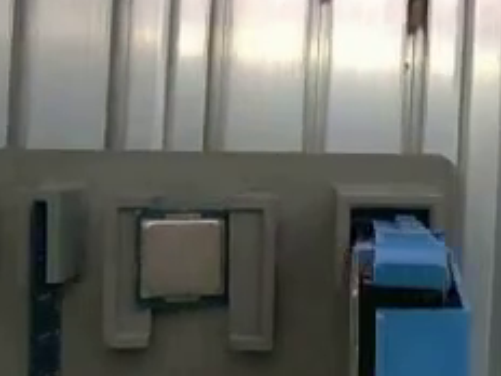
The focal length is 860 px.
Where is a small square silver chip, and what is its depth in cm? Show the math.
Location: (182, 256)
Edges: (139, 258), (225, 258)
Apparent size = 225 - 139 = 86 px
Actual size ≈ 3.2 cm
Depth = focal length · actual size / apparent size = 860 · 3.2 / 86 = 32.0 cm
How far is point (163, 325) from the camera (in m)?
0.336
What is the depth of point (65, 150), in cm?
33.7
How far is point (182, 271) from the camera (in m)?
0.328
